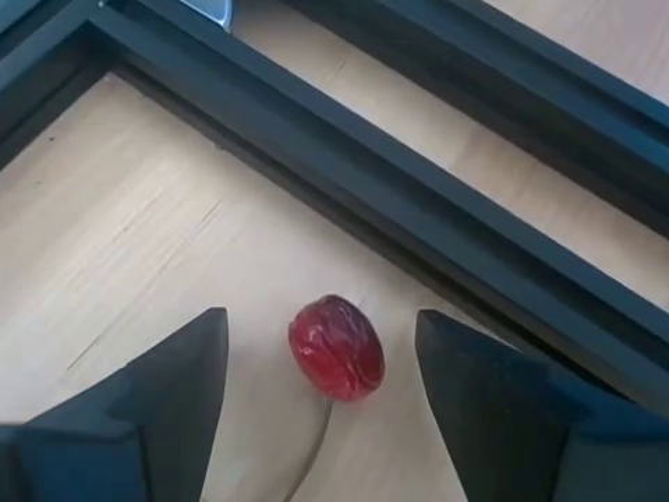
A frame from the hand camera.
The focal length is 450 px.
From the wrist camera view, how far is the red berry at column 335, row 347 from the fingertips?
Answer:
0.2 inches
